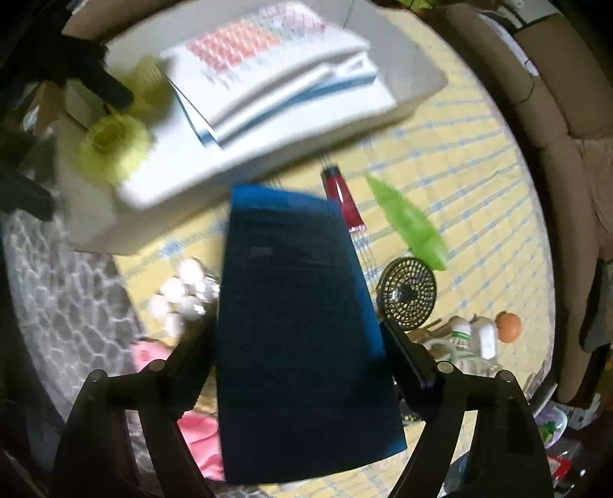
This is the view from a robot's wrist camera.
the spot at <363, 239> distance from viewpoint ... 0.185 meters
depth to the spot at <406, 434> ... 0.188 meters
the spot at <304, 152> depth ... 0.167 meters
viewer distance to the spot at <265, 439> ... 0.057 meters
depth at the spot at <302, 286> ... 0.107 meters
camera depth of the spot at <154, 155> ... 0.162 meters
